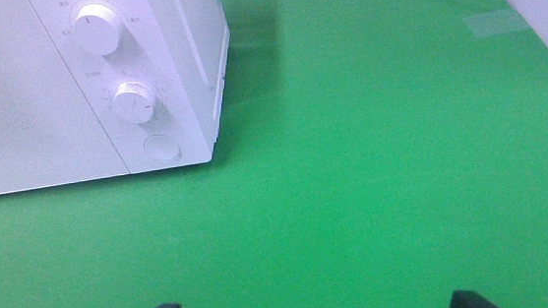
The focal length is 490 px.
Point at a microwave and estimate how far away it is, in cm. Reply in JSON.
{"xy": [106, 74], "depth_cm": 43.9}
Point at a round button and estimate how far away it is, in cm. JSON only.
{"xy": [98, 28], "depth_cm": 39.4}
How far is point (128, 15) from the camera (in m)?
0.402
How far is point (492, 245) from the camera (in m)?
0.425
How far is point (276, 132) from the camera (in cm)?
55.7
